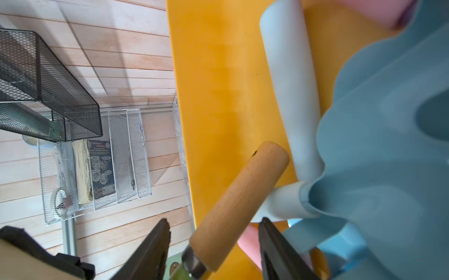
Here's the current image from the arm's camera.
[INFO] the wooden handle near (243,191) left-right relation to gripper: right
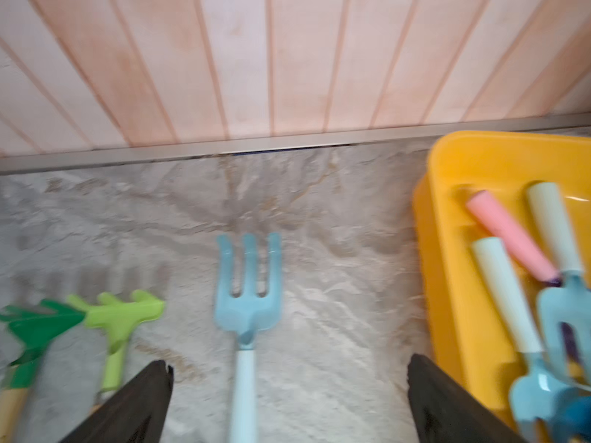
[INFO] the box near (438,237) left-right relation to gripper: right
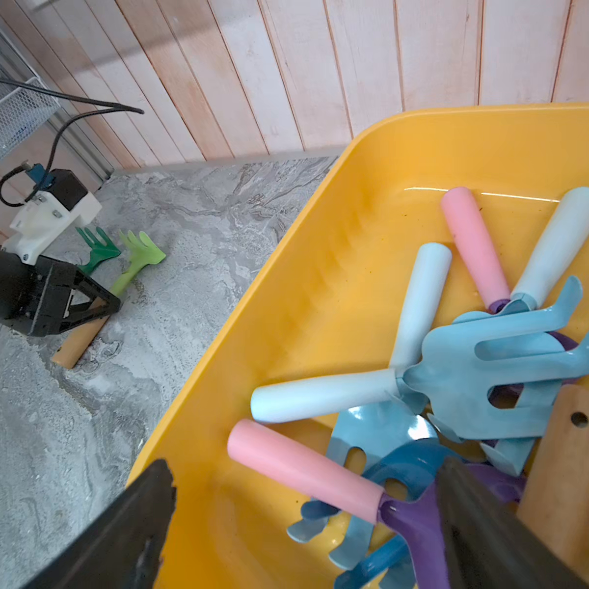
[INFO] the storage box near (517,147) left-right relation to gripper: right
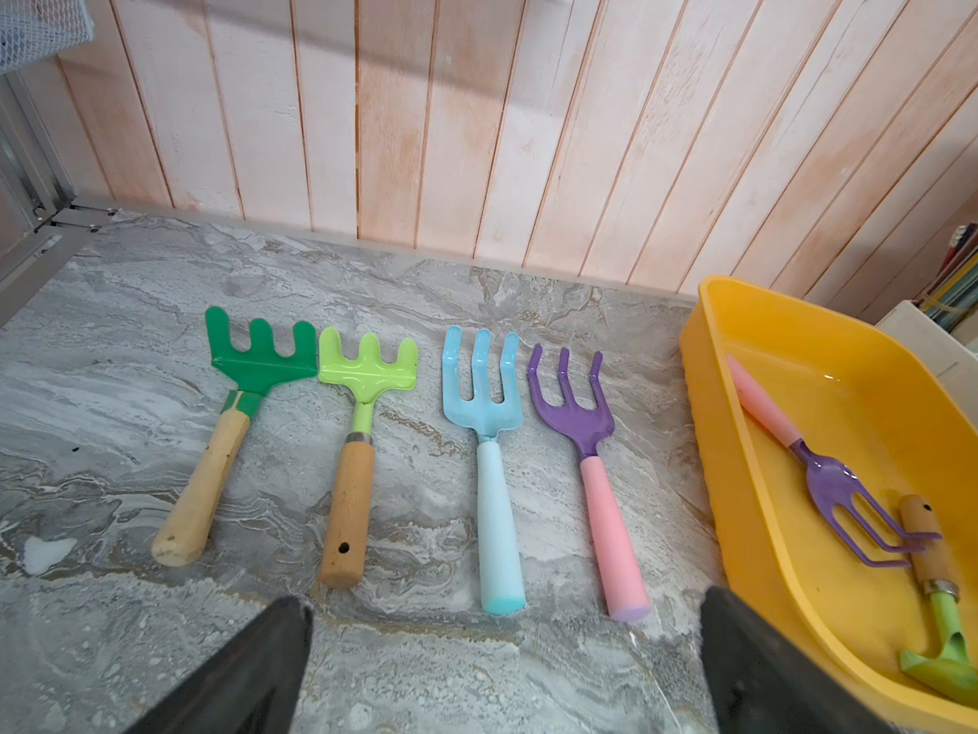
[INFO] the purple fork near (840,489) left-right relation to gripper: right
